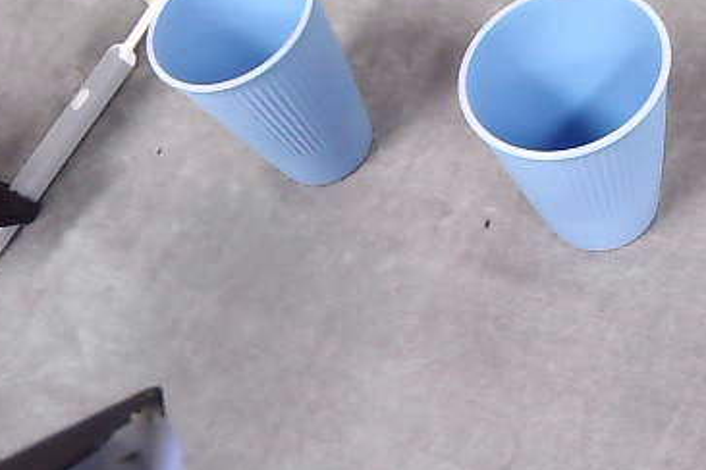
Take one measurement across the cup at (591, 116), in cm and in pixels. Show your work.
Real span: about 7.9 cm
Edges: (461, 107), (665, 122)
Span in the image = sqrt((665 - 461)^2 + (122 - 107)^2) = 205 px
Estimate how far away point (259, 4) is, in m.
0.436
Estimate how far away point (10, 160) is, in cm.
55.0
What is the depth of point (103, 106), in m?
0.542
